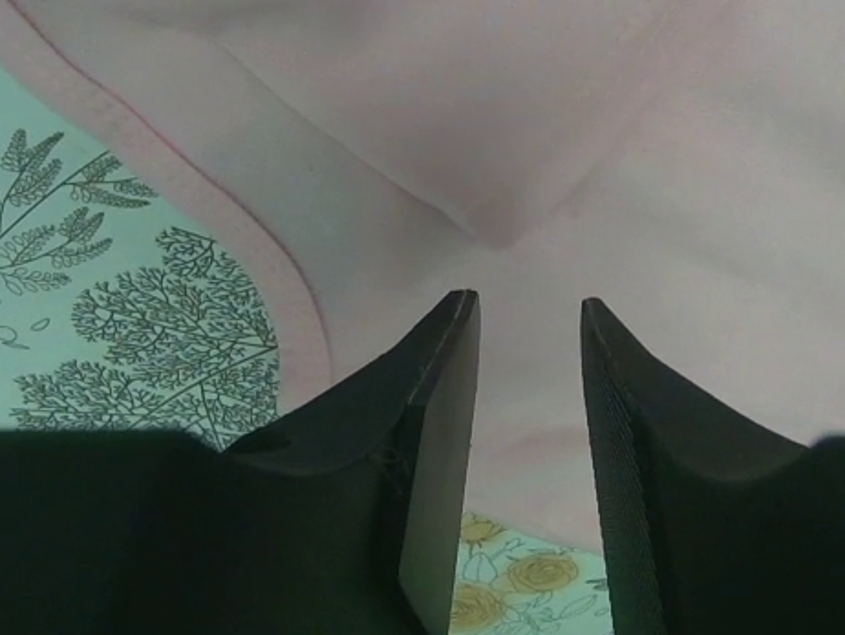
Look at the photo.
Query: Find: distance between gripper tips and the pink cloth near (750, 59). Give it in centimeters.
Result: 7.4 cm
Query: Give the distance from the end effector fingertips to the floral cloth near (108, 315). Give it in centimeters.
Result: 11.8 cm
